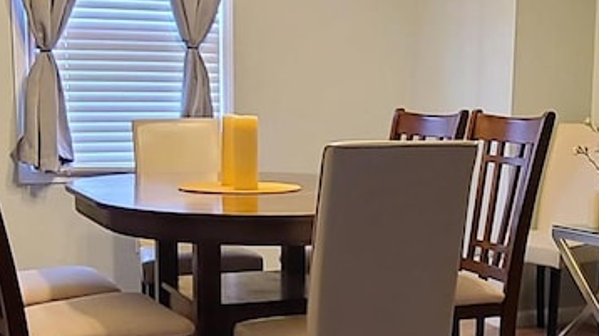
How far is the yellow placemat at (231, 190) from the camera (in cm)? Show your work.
Edge pixels: (178, 188), (301, 188)
Physical size ≈ 39.1 cm
Apparent size = 301 - 178 = 123 px
Focal length ≈ 1010 px
Distance from the camera = focal length · physical size / apparent size = 1010 · 39.1 / 123 = 321.1 cm
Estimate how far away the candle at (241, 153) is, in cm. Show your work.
Edge pixels: (239, 114), (239, 191)
Physical size ≈ 24.2 cm
Apparent size = 191 - 114 = 77 px
Distance from the camera = focal length · physical size / apparent size = 1010 · 24.2 / 77 = 317.4 cm
